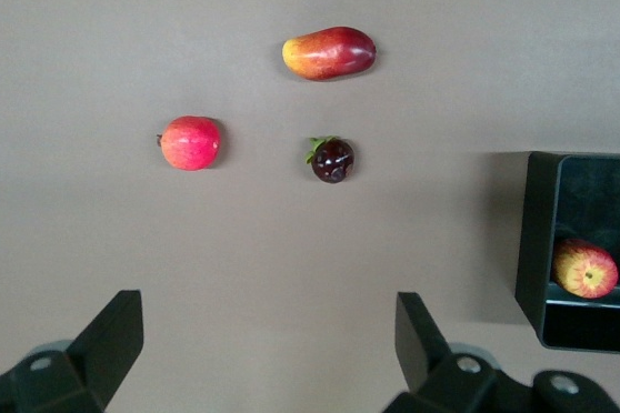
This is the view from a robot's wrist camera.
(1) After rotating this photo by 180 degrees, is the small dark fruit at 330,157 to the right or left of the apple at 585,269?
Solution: right
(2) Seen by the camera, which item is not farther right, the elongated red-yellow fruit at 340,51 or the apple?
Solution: the elongated red-yellow fruit
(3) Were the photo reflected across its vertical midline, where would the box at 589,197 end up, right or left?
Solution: left
